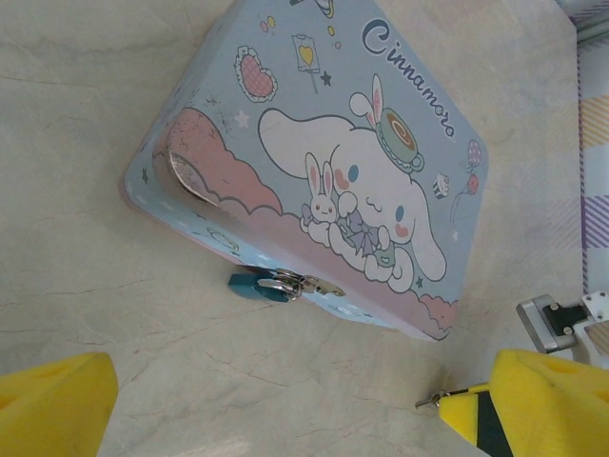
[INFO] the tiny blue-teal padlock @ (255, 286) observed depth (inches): 7.4
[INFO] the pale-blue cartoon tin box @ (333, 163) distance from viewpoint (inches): 6.0
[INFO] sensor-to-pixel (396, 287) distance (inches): 6.9
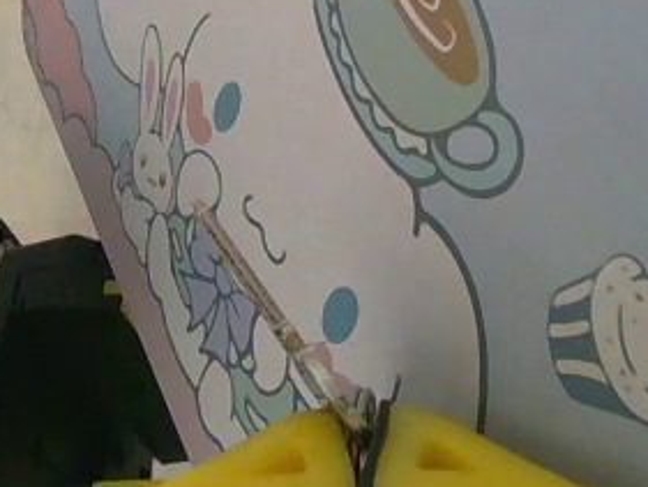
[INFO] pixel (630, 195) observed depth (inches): 3.1
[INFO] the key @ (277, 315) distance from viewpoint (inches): 4.7
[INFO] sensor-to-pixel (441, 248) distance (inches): 3.8
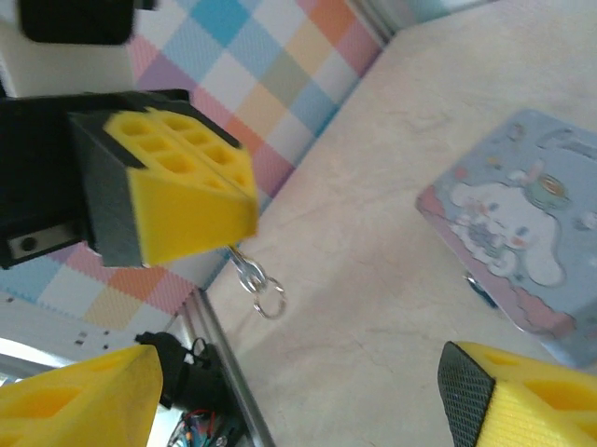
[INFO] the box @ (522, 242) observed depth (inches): 10.1
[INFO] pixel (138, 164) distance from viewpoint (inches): 4.5
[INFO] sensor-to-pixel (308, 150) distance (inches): 33.6
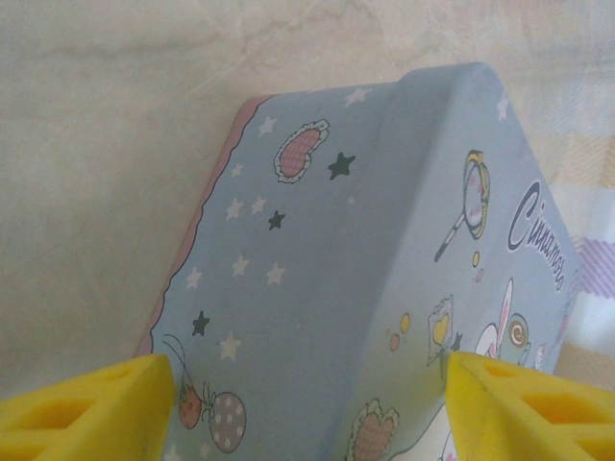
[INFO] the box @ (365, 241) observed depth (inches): 3.0
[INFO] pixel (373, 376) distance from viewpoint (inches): 2.8
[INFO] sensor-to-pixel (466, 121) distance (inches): 3.0
